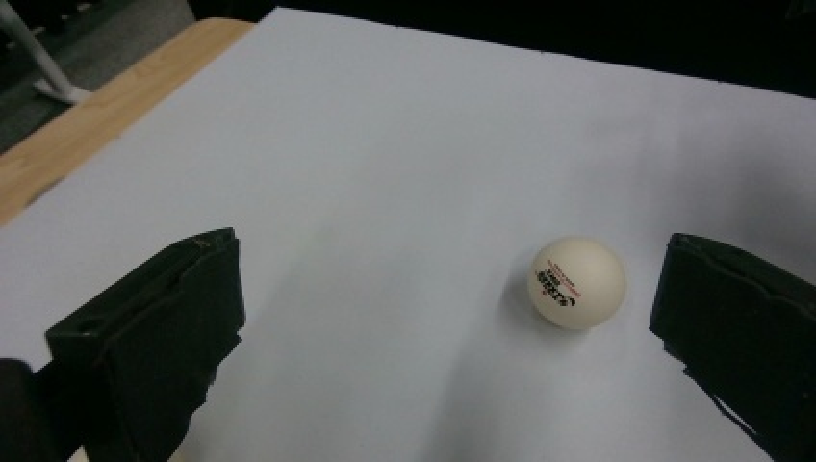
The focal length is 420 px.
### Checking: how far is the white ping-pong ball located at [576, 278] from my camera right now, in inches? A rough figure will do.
Estimated at 6in.

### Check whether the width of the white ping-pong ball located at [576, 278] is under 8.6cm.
Yep

